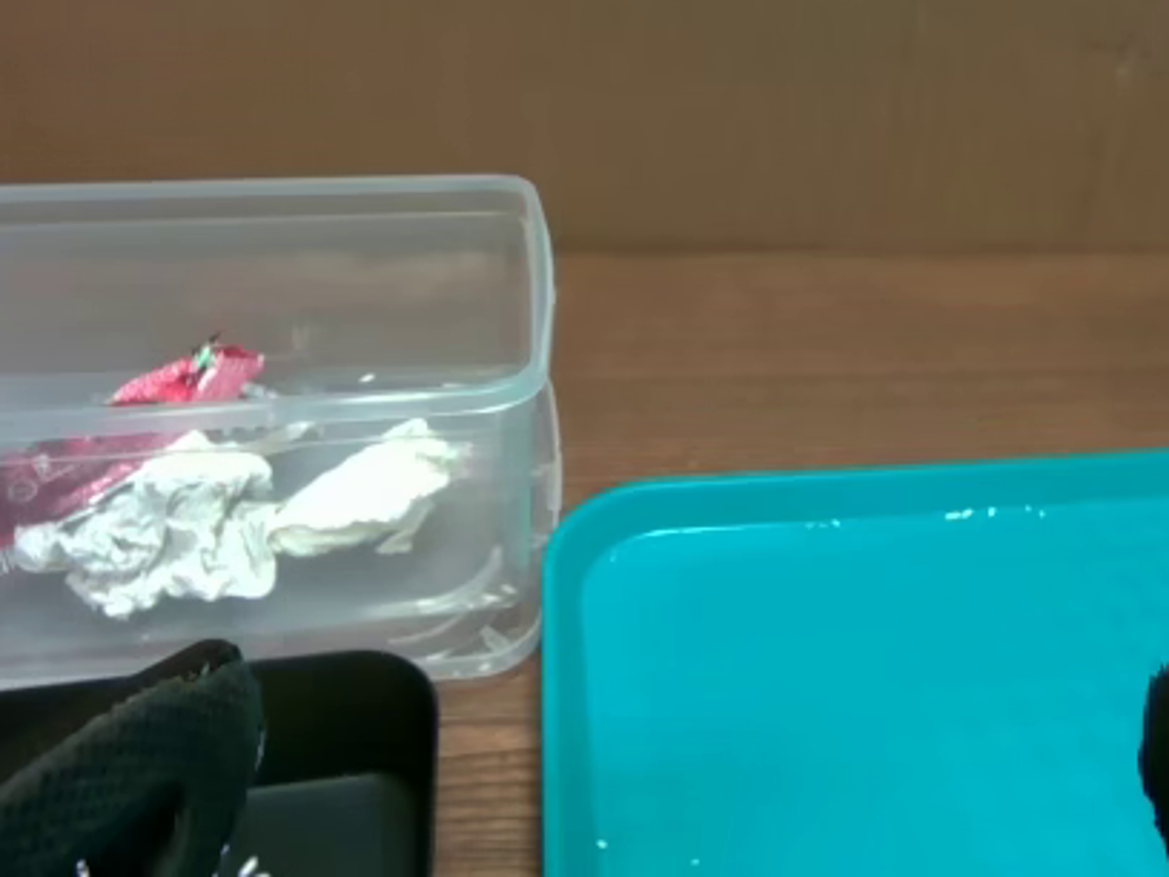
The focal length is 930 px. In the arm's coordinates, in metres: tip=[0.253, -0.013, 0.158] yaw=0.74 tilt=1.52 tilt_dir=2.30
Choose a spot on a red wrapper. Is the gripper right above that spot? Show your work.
Red wrapper: at (44, 480)
Spot straight below the gripper: below the image
Offset right in the image ≈ -0.186 m
Offset up in the image ≈ 0.149 m
Image right, in the arm's axes = (cos(yaw), sin(yaw)) = (cos(0.74), sin(0.74)) = (0.738, 0.674)
Image up, in the arm's axes = (-sin(yaw), cos(yaw)) = (-0.674, 0.738)
Move = offset right * image right + offset up * image up = -0.186 * (0.738, 0.674) + 0.149 * (-0.674, 0.738) = (-0.238, -0.015) m
Target = tip + move = (0.253, -0.013) + (-0.238, -0.015) = (0.015, -0.028) m
Distance to move = sqrt((-0.238)^2 + (-0.015)^2) = 0.238 m
Lined up (within 0.02 m)? 0.238 >= 0.02, so no
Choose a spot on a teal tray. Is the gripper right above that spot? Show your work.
Teal tray: at (858, 649)
Spot straight below the gripper: below the image
Offset right in the image ≈ 0.063 m
Offset up in the image ≈ 0.166 m
Image right, in the arm's axes = (cos(yaw), sin(yaw)) = (cos(0.74), sin(0.74)) = (0.738, 0.674)
Image up, in the arm's axes = (-sin(yaw), cos(yaw)) = (-0.674, 0.738)
Move = offset right * image right + offset up * image up = 0.063 * (0.738, 0.674) + 0.166 * (-0.674, 0.738) = (-0.065, 0.165) m
Target = tip + move = (0.253, -0.013) + (-0.065, 0.165) = (0.188, 0.152) m
Distance to move = sqrt((-0.065)^2 + 0.165^2) = 0.177 m
Lined up (within 0.02 m)? 0.177 >= 0.02, so no
